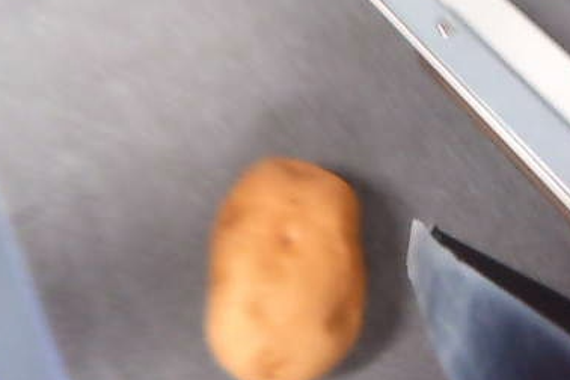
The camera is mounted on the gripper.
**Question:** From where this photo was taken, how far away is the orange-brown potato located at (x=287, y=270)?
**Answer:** It's 256 mm away.

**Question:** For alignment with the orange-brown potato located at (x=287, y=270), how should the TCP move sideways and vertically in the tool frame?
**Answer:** 37 mm to the right and 78 mm down, roughly.

